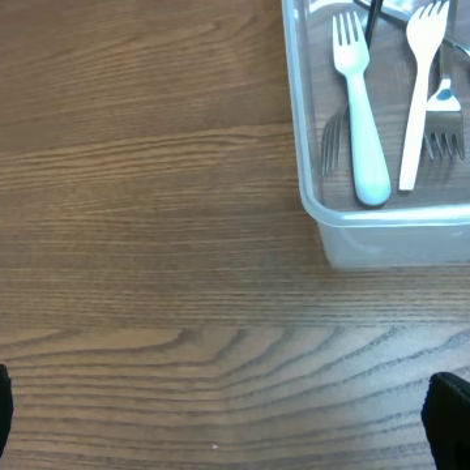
Input: Before grasping the white plastic fork at column 351, row 54, what lateral and vertical alignment move is needed? (Unit: centimeters) Return JSON. Count right and down as positive.
Output: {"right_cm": 10.2, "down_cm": -5.5}
Input: Quick check: fingertips to the white plastic fork at column 351, row 54, along the approach axis, how far? (Unit: centimeters) Return JSON.
Output: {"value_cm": 28.6}
